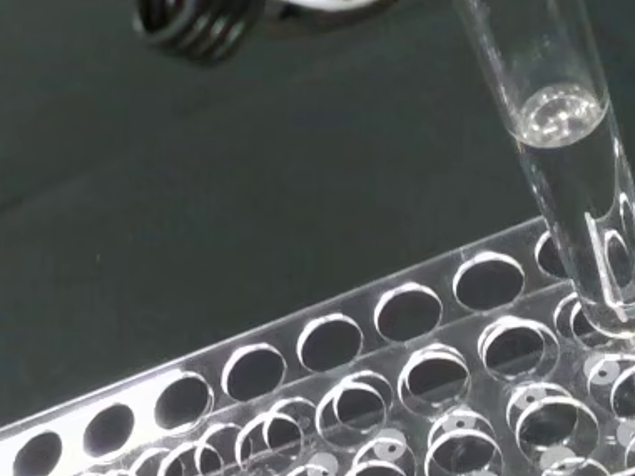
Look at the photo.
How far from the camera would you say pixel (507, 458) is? 10.8 inches.
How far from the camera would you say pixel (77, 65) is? 21.2 inches.
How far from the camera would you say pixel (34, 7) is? 23.1 inches.
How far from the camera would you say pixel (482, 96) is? 17.1 inches.
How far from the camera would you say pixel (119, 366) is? 15.8 inches.
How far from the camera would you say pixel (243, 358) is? 11.9 inches.
